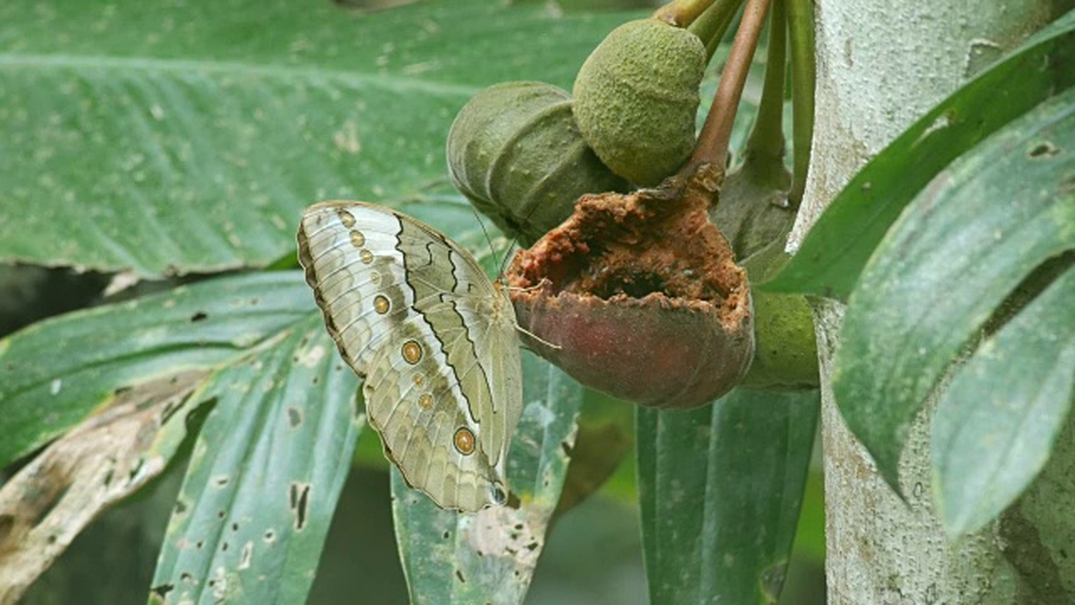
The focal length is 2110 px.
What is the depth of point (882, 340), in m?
0.36
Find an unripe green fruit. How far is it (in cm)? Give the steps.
Position in the image: (524, 158)
Endpoints: (466, 105), (573, 205)
Size in the image = √((573 − 466)² + (205 − 105)²) = 146 px
True size ≈ 3.3 cm
Depth = focal length × true size / size in the image = 2110 × 3.3 / 146 = 47.7 cm
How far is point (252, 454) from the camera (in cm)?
58.1
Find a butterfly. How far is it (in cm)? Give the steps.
Position in the image: (420, 347)
Endpoints: (346, 202), (501, 501)
Size in the image = √((501 − 346)² + (501 − 202)²) = 337 px
True size ≈ 7.7 cm
Depth = focal length × true size / size in the image = 2110 × 7.7 / 337 = 48.2 cm
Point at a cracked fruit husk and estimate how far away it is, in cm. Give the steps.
Position in the image: (639, 298)
Endpoints: (531, 247), (753, 350)
Size in the image = √((753 − 531)² + (350 − 247)²) = 245 px
True size ≈ 5.0 cm
Depth = focal length × true size / size in the image = 2110 × 5.0 / 245 = 43.1 cm
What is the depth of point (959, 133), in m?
0.38
